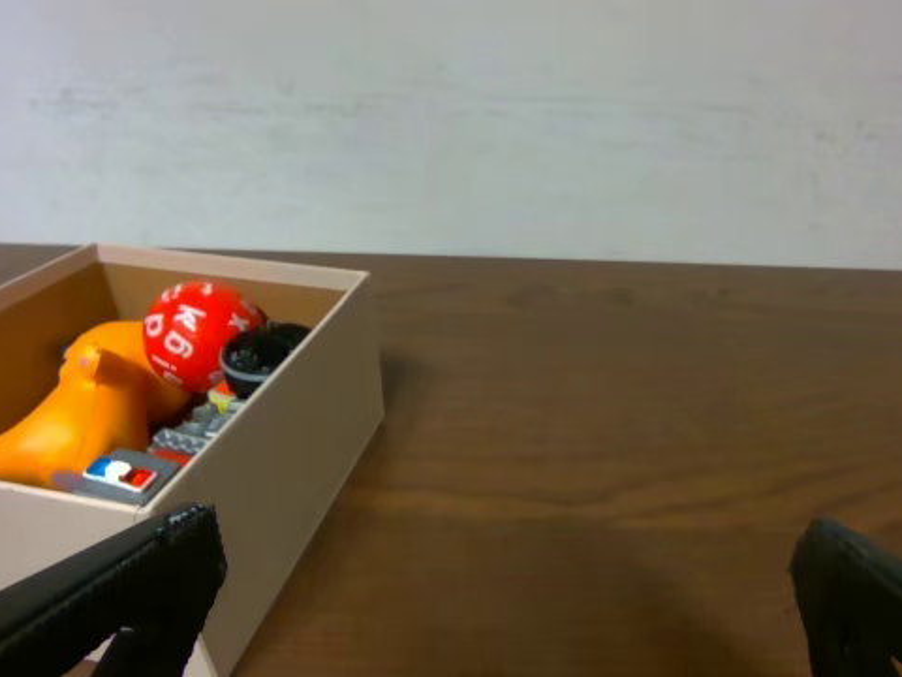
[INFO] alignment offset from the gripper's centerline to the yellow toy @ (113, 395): 0.191 m to the left, then 0.078 m down
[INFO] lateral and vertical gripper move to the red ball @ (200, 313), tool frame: 0.160 m to the left, then 0.050 m down
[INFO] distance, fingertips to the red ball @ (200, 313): 0.278 m
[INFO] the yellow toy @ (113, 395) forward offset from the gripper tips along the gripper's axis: 0.184 m
